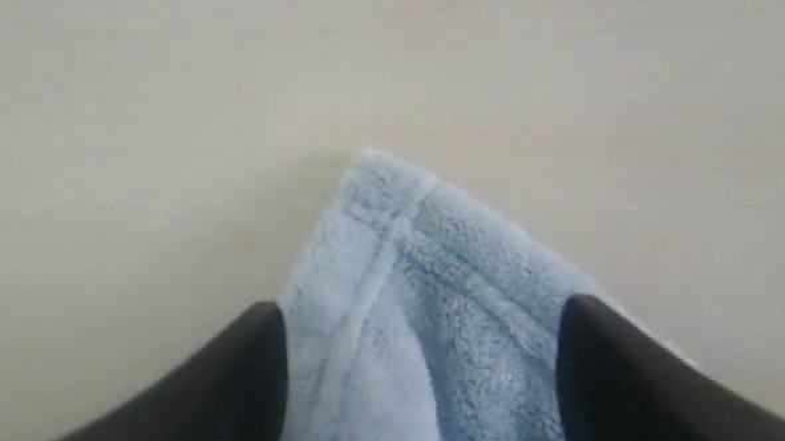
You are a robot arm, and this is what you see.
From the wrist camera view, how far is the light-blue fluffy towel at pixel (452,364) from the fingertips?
The light-blue fluffy towel at pixel (452,364) is located 3.6 centimetres from the end effector's fingertips.
